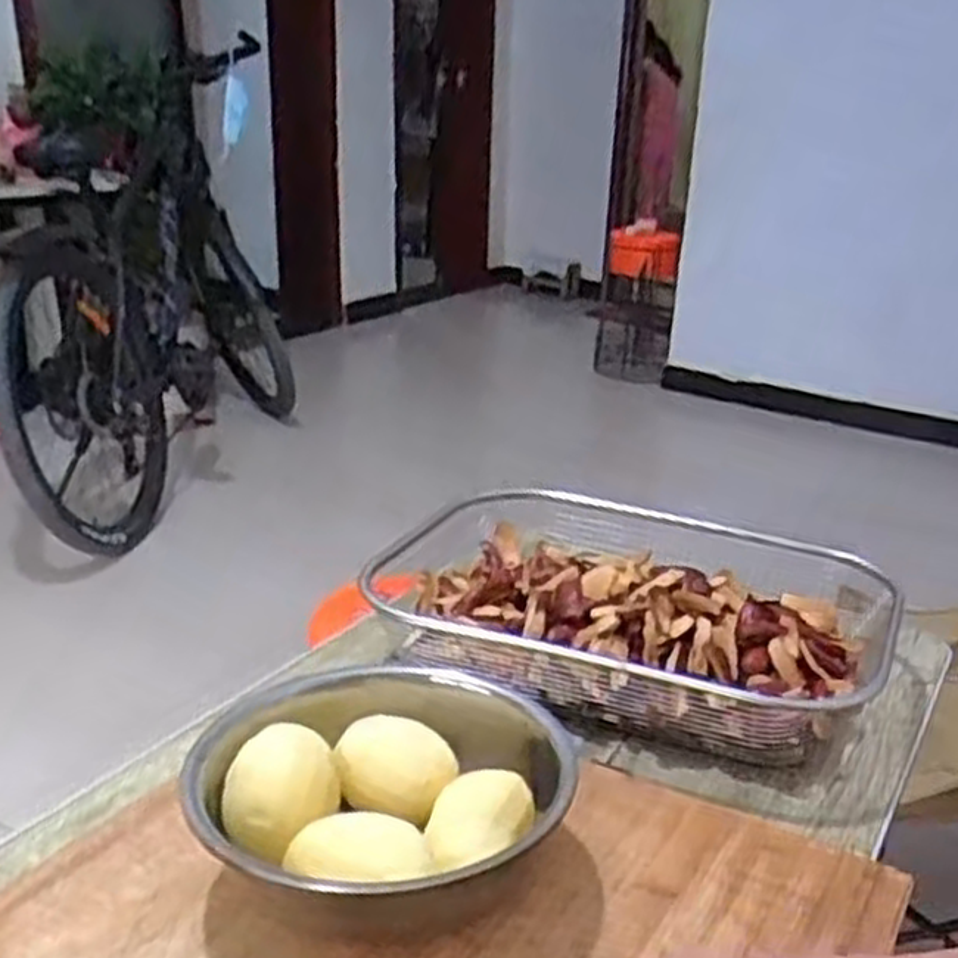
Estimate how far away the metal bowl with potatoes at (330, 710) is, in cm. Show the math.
Edge pixels: (179, 797), (580, 766)
Real size ≈ 20.4 cm
Size in the image = √((580 - 179)² + (797 - 766)²) = 402 px
Focal length ≈ 1070 px
Depth = focal length × real size / size in the image = 1070 × 20.4 / 402 = 54.3 cm
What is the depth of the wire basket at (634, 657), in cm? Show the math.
Edge pixels: (361, 568), (881, 688)
Real size ≈ 39.3 cm
Size in the image = √((881 - 361)² + (688 - 568)²) = 534 px
Depth = focal length × real size / size in the image = 1070 × 39.3 / 534 = 78.7 cm
